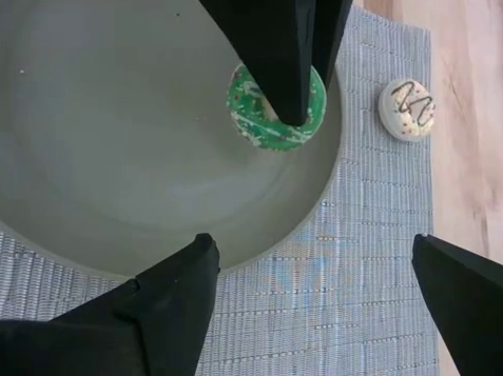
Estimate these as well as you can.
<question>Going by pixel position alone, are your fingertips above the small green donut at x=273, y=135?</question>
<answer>No.</answer>
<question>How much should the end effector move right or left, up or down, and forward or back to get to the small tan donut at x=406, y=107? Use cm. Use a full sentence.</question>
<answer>The three-part move needed to put the fingertips on the small tan donut at x=406, y=107 is 7.8 centimeters to the right, 2.3 centimeters up and 15.8 centimeters forward.</answer>
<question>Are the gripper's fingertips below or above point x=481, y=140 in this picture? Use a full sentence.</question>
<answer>In the picture, the gripper's fingertips are below point x=481, y=140.</answer>
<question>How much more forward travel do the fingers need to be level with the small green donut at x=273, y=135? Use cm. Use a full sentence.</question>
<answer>The small green donut at x=273, y=135 lies ahead of the gripper tips, along the gripper axis, by 6.9 centimeters.</answer>
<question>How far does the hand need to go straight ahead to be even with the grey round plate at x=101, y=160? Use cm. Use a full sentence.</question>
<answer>Depth-wise, along the approach, the grey round plate lies in front of the fingers by 6.5 centimeters.</answer>
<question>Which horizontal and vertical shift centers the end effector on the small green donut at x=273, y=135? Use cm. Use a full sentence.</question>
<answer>In the plane at right angles to the fingers, the tool must move to align with the small green donut at x=273, y=135 by 1.6 centimeters to the left and 2.1 centimeters up.</answer>
